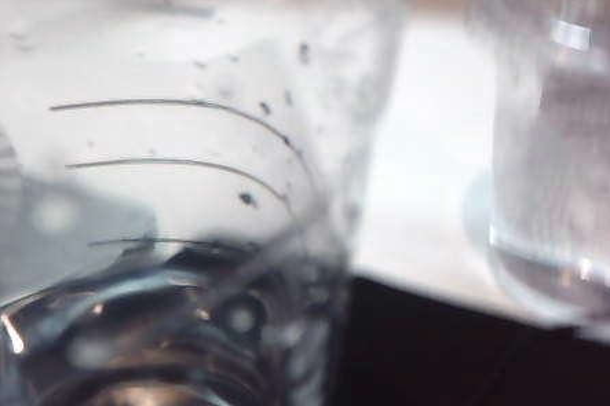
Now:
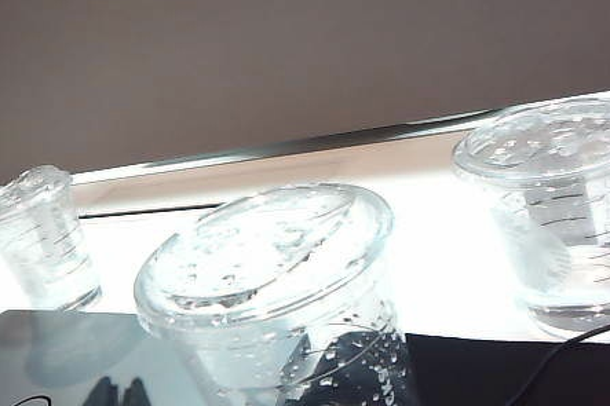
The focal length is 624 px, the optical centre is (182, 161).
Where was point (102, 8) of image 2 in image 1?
out of view
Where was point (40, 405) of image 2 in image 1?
out of view
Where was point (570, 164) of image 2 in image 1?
out of view
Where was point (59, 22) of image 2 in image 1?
out of view
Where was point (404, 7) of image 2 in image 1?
out of view
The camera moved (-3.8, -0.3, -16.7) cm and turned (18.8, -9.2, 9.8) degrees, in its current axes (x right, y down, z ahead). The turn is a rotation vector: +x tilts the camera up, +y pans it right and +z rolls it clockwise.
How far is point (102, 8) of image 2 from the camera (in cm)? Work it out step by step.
In image 1: out of view, so can't triangulate
Estimated depth ~ 81.9 cm
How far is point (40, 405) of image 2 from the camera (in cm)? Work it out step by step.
In image 1: out of view, so can't triangulate
Estimated depth ~ 42.1 cm
